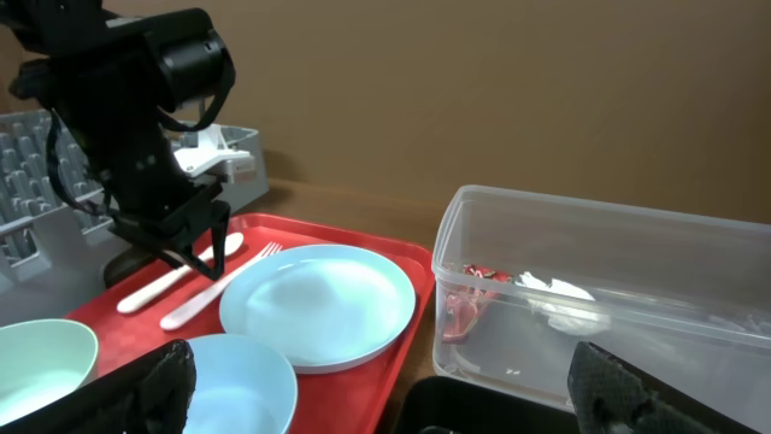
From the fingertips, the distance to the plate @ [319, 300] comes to 0.312 m.
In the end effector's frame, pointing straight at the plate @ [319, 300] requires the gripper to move down.
